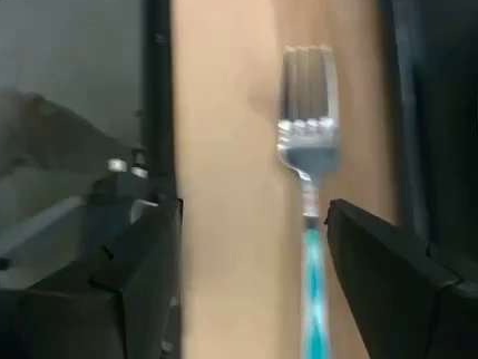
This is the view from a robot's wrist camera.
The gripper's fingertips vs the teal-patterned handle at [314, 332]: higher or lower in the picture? The gripper's fingertips are higher in the picture.
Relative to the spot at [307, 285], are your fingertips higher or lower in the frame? The fingertips are higher in the frame.
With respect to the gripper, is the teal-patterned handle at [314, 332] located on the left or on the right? right
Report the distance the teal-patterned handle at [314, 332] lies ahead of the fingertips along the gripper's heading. About 2.8 cm along the axis.
